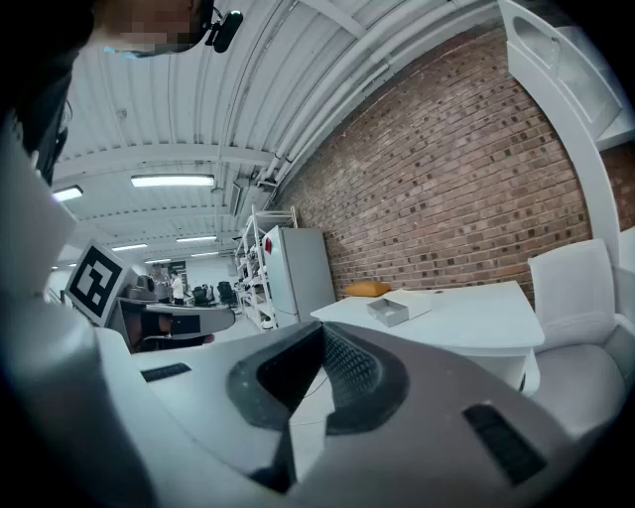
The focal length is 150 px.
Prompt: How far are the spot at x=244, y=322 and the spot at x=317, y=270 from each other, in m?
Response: roughly 2.97 m

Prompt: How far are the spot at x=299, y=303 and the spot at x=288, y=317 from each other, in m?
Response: roughly 0.20 m

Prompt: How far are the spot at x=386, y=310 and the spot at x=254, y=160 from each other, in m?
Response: roughly 2.41 m

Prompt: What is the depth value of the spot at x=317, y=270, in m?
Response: roughly 1.57 m

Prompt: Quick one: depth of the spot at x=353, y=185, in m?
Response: roughly 1.35 m

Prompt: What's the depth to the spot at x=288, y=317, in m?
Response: roughly 1.39 m

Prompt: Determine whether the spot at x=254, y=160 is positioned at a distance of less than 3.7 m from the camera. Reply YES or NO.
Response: YES

